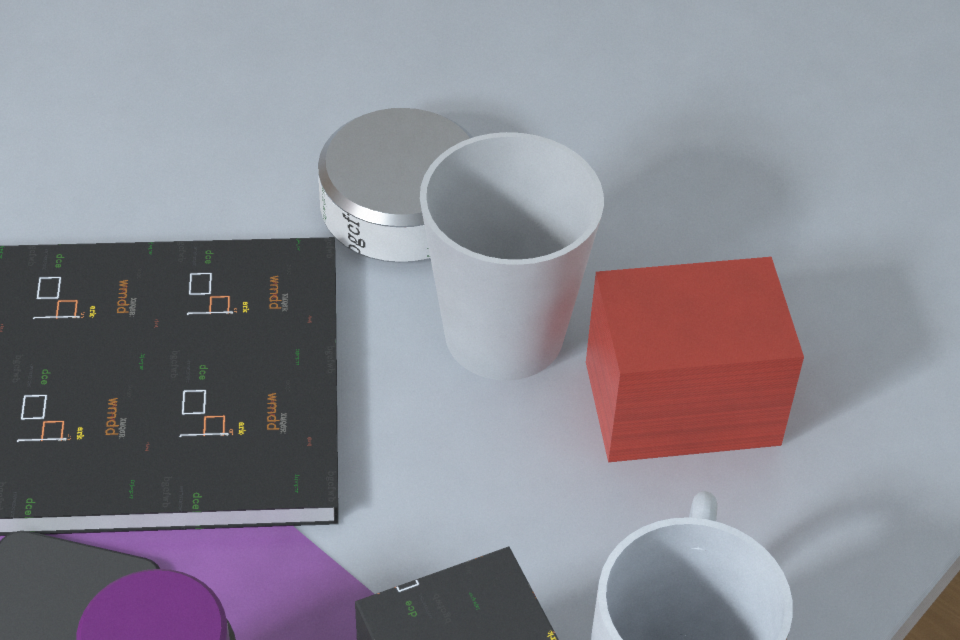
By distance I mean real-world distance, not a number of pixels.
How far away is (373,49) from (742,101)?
0.21 m

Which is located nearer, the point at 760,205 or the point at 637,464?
the point at 637,464

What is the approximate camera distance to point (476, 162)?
85.1 cm

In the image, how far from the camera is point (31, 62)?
1014mm

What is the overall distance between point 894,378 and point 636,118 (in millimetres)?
214

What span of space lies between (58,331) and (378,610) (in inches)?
10.11

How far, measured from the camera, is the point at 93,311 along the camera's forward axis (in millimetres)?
877

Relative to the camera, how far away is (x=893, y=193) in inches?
37.98

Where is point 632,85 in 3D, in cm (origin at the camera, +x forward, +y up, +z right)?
(101.5, 13.1, 8.5)

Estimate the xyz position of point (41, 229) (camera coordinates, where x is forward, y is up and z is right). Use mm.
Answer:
(932, 46, -225)

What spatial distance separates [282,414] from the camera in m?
0.84

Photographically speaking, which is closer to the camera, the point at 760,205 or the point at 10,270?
the point at 10,270

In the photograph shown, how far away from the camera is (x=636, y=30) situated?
104.5 centimetres

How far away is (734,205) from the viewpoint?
3.137ft

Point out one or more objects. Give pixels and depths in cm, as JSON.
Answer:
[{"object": "can", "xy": [382, 180], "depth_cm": 91.2}, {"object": "mug", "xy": [692, 583], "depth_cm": 73.3}]

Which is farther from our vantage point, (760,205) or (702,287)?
(760,205)

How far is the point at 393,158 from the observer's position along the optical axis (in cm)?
92.2

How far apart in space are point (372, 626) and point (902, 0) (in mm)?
562
